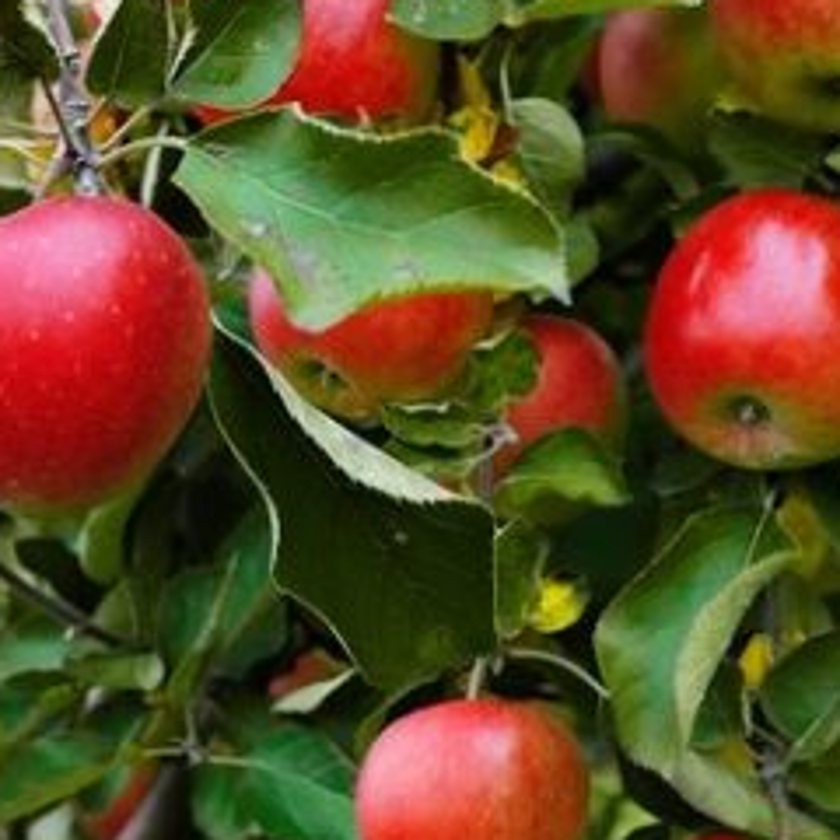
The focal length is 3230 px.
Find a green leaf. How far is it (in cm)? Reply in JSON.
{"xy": [365, 215], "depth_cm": 69.1}
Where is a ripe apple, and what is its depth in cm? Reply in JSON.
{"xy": [43, 351], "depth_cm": 72.8}
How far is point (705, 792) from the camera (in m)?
0.903
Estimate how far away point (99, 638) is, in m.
1.080
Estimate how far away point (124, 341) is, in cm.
72.5
